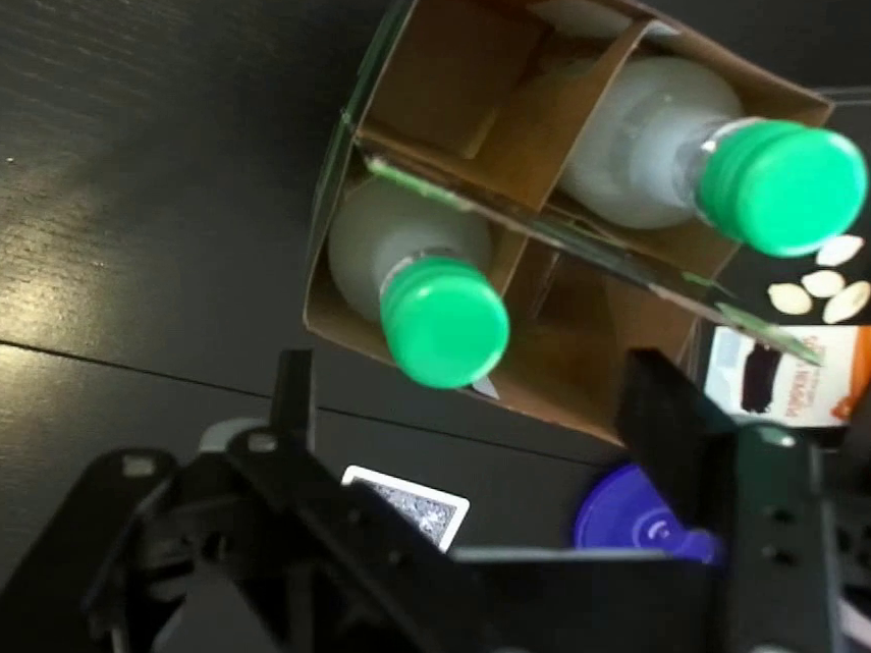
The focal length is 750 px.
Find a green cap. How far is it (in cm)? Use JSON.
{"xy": [781, 188], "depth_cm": 15.8}
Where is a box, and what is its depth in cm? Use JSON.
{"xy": [465, 117], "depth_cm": 29.1}
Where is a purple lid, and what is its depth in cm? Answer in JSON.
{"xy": [622, 520], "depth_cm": 36.5}
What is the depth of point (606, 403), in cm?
23.2
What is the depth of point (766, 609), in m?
0.075
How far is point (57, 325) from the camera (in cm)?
33.0
